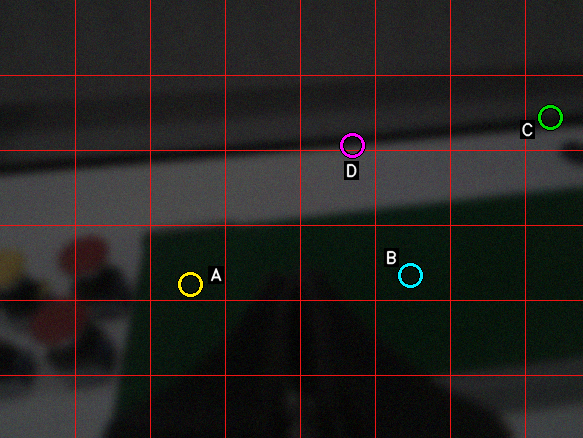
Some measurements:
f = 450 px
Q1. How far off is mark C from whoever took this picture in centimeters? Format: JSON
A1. {"result_cm": 57.9}

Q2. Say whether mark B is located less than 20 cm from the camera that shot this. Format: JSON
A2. {"result": false}

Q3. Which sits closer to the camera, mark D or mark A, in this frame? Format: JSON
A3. {"result": "mark A"}

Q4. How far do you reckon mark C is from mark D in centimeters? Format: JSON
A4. {"result_cm": 25.6}

